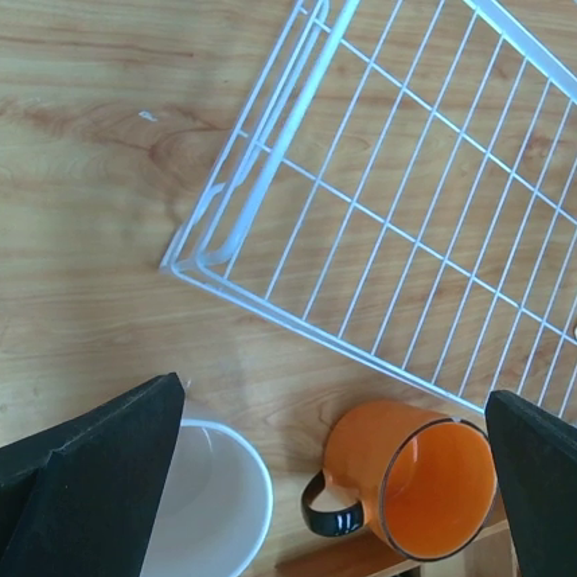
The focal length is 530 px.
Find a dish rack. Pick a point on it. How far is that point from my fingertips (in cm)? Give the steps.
Where the fingertips would meet: pixel (332, 393), depth ≈ 14.9 cm
Dish rack: pixel (373, 215), depth ≈ 37.8 cm
Ahead = object depth - fingertip depth = 37.8 - 14.9 = 22.9 cm
Right of the fingertips ≈ 2.8 cm
Down from the fingertips ≈ -9.9 cm
Total distance = √(ahead² + right² + down²) = √(22.9² + 2.8² + (-9.9)²) = 25.1 cm
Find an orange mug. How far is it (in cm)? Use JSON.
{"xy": [414, 467], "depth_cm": 39.6}
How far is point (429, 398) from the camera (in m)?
0.41
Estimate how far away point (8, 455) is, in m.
0.09
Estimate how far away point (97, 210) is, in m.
0.30
